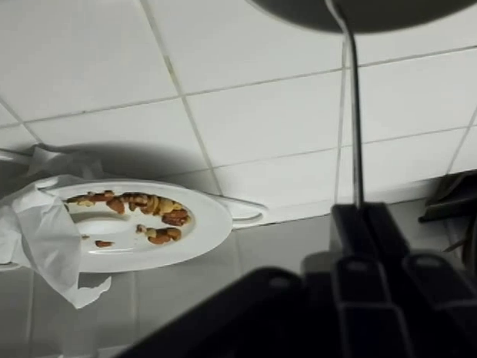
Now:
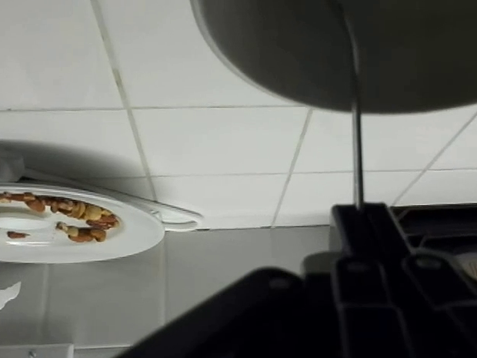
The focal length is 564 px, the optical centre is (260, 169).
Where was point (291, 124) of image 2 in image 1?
[329, 91]
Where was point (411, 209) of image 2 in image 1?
[466, 174]
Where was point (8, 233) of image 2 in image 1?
[96, 242]
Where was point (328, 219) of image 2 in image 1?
[388, 198]
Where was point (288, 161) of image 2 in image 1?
[335, 134]
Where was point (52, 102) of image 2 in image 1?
[118, 98]
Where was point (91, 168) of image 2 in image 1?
[159, 165]
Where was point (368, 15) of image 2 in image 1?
out of view
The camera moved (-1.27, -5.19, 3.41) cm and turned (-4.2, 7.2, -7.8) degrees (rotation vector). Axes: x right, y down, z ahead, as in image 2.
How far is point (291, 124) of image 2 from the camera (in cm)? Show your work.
In image 1: (329, 91)
Lens distortion: small
Corrected for the turn = (329, 91) rotated by (4.2, -7.2, 7.8) degrees = (271, 55)
Disparity in y = 55 - 124 = -69 px
Pixels from centre = 55 - 169 = -114 px
Depth = (focal length * move down - pixels from centre * move ahead) / disparity = (564 * (-5.19) - (-114) * 3.41) / (-69) = (-2927.16 - (-388.74)) / (-69) = -2538.42 / (-69) = 36.8 cm
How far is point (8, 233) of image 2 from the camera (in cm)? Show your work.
In image 1: (96, 242)
Lens distortion: small
Corrected for the turn = (96, 242) rotated by (4.2, -7.2, 7.8) degrees = (11, 174)
Disparity in y = 174 - 233 = -59 px
Pixels from centre = 174 - 169 = 5 px
Depth = (focal length * move down - pixels from centre * move ahead) / disparity = (564 * (-5.19) - 5 * 3.41) / (-59) = (-2927.16 - 17.05) / (-59) = -2944.21 / (-59) = 49.9 cm
